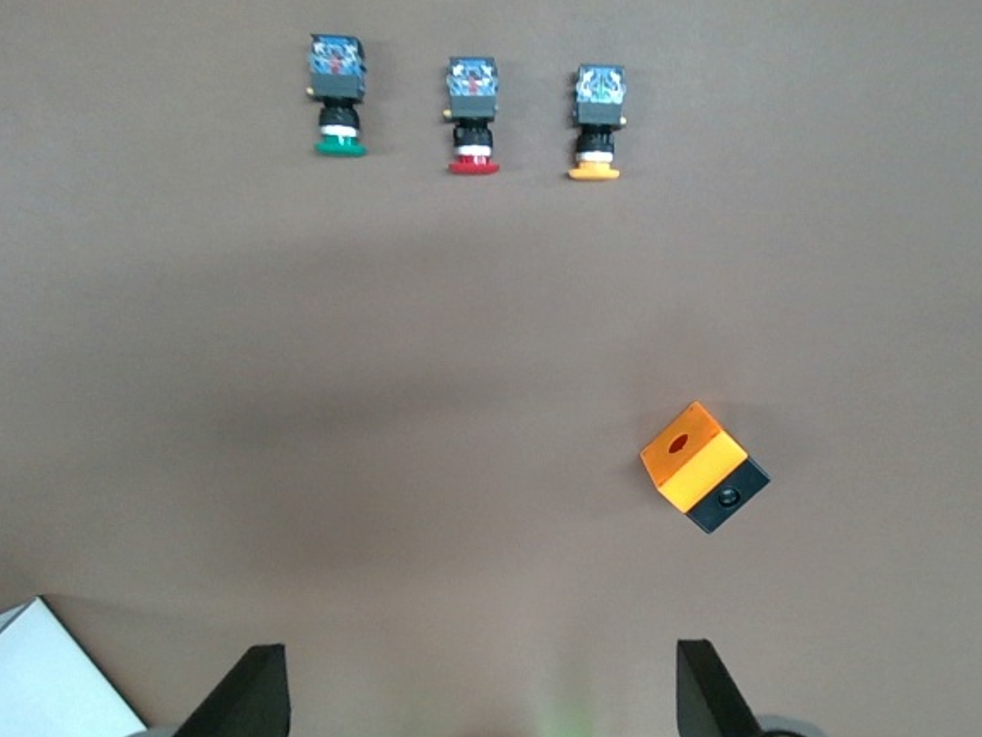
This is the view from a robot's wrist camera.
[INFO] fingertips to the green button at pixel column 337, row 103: 123 mm to the left, 247 mm up, 348 mm forward
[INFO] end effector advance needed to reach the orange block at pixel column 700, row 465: 372 mm
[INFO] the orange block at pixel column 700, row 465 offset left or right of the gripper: 156 mm to the right
